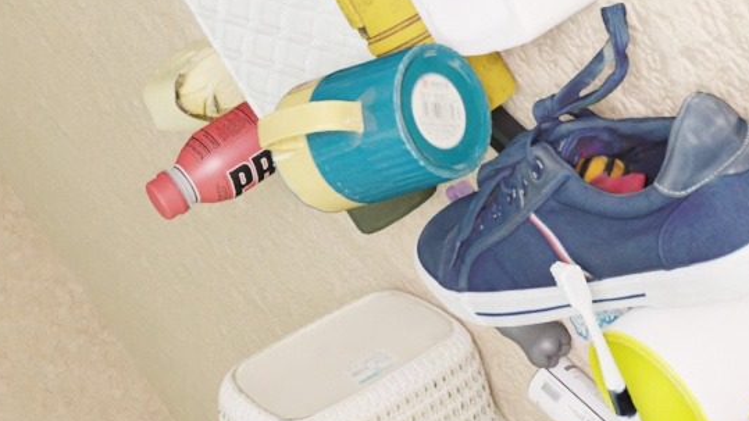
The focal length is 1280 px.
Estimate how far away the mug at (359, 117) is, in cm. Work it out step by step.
Edge pixels: (275, 166), (487, 95)
Real size ~ 12.8 cm
Size in pixels = sqrt((487 - 275)**2 + (166 - 95)**2) = 224 px
Depth = focal length * real size / size in pixels = 1280 * 12.8 / 224 = 73.1 cm
